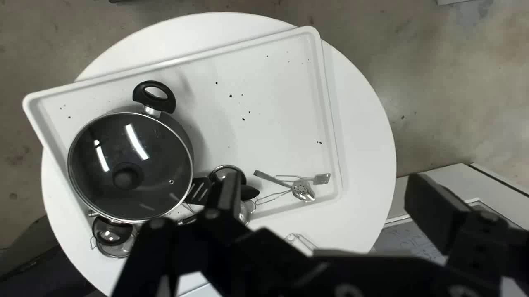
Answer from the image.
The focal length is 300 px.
Q: Longest visible extent of the loop handle? (in inches) Number only.
A: 3.2
Q: Am I right that the loop handle is wider than 0.9 inches? Yes or no?
A: yes
Q: For the log: distance between the loop handle at (155, 95) and the black spatula at (200, 191)? (in inches) Number only.
A: 9.9
Q: Could you estimate how far the loop handle is from the camera? (in inches) Number only.
A: 24.5
Q: What distance separates the black spatula from the camera? (in inches) Number only.
A: 29.0
